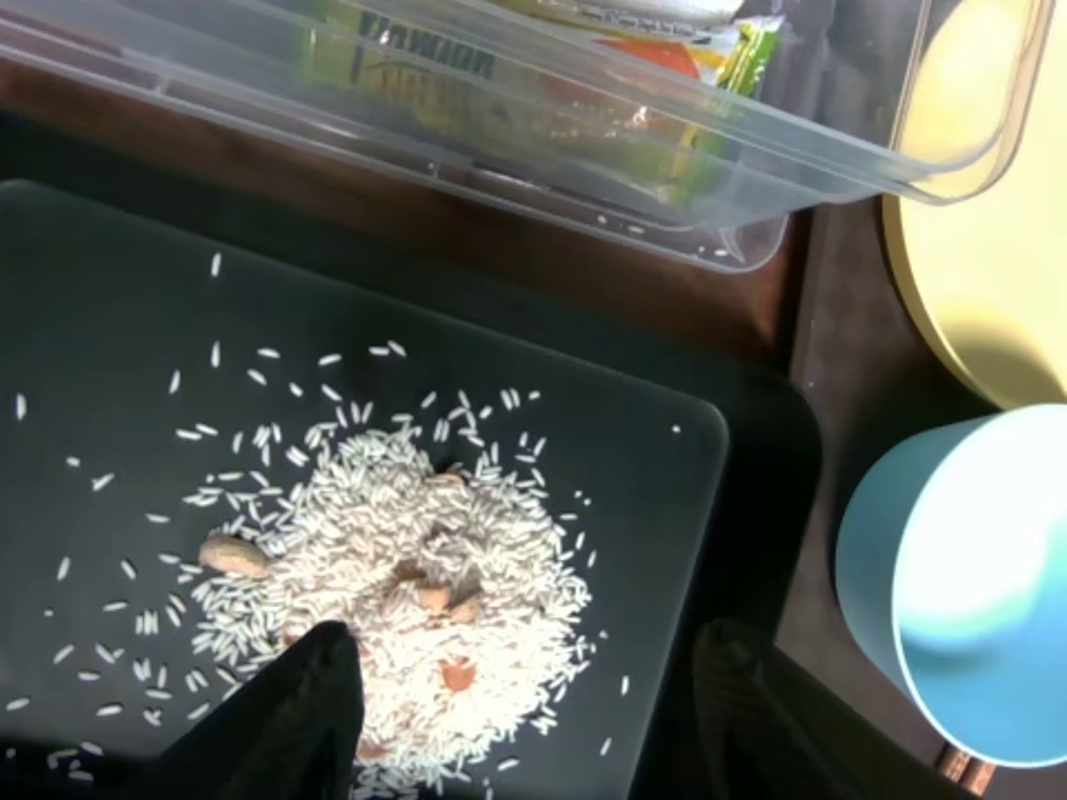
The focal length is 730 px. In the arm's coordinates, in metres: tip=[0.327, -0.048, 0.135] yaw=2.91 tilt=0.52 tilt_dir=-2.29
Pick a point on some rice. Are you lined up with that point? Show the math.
Rice: pixel (387, 507)
Spot straight below the gripper: (406, 505)
Offset right in the image ≈ -0.006 m
Offset up in the image ≈ -0.001 m
Image right, in the arm's axes = (cos(yaw), sin(yaw)) = (cos(2.91), sin(2.91)) = (-0.973, 0.230)
Image up, in the arm's axes = (-sin(yaw), cos(yaw)) = (-0.230, -0.973)
Move = offset right * image right + offset up * image up = -0.006 * (-0.973, 0.230) + (-0.001) * (-0.230, -0.973) = (0.006, 0.000) m
New position = tip + move = (0.327, -0.048) + (0.006, 0.000) = (0.333, -0.048) m
Distance to move = sqrt(0.006^2 + 0.000^2) = 0.006 m
Lined up (within 0.02 m)? 0.006 < 0.02, so yes
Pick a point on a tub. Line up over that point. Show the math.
Tub: pixel (474, 134)
Spot straight below the gripper: (406, 505)
Offset right in the image ≈ 0.019 m
Offset up in the image ≈ 0.115 m
Image right, in the arm's axes = (cos(yaw), sin(yaw)) = (cos(2.91), sin(2.91)) = (-0.973, 0.230)
Image up, in the arm's axes = (-sin(yaw), cos(yaw)) = (-0.230, -0.973)
Move = offset right * image right + offset up * image up = 0.019 * (-0.973, 0.230) + 0.115 * (-0.230, -0.973) = (-0.045, -0.108) m
New position = tip + move = (0.327, -0.048) + (-0.045, -0.108) = (0.282, -0.156) m
Distance to move = sqrt((-0.045)^2 + (-0.108)^2) = 0.117 m
Lined up to begin with (within 0.02 m)? 0.117 >= 0.02, so no
